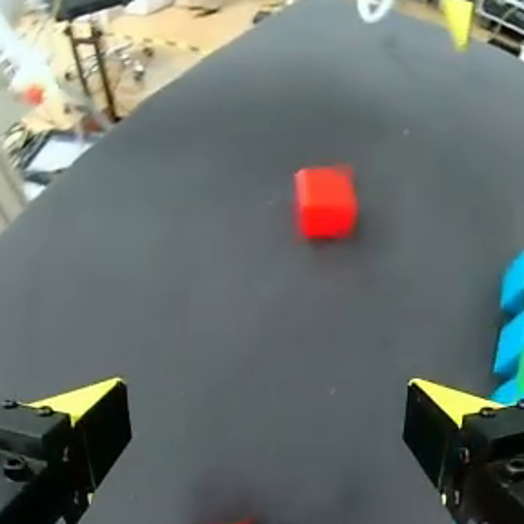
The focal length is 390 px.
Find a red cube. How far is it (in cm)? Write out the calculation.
Location: (324, 190)
Edge pixels: (326, 168), (326, 237)
Size in pixels = 237 - 168 = 69 px
Real size ≈ 4.3 cm
Distance from the camera = focal length · real size / size in pixels = 390 · 4.3 / 69 = 24.3 cm
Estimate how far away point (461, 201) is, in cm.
26.8
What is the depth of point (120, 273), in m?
0.218
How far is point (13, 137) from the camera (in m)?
0.956
